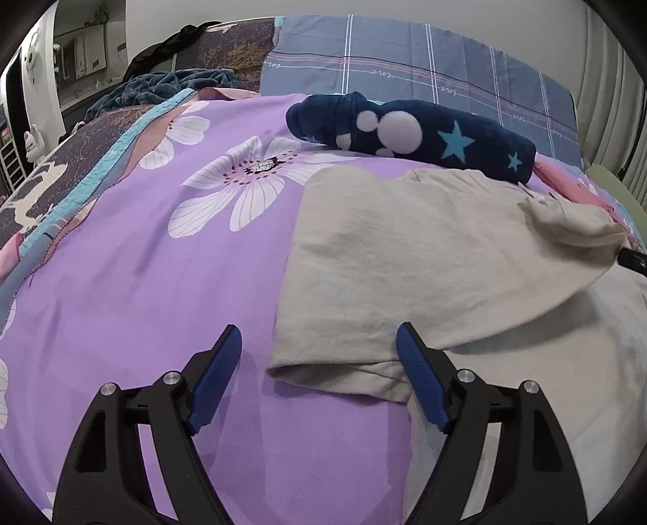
Where along the depth axis is the spot at <499, 276>, counting from the camera?

about 13.3 cm

Point to a navy star-patterned cloth, then give the depth in cm. Don't guess: give "absent" if it isn't shown.

<409, 133>, 28.1 cm

Looking at this photo, what's the depth of the spot at <299, 162>?

about 28.3 cm

Give the pixel coordinates of the bed. Don't guess: give "absent" if it isn't shown.

<134, 283>

Where in the image do you see a plaid pillow, and how far from the camera (in cm)? Don't guess: give "absent" if it isn't shown.

<425, 77>, 63.2 cm

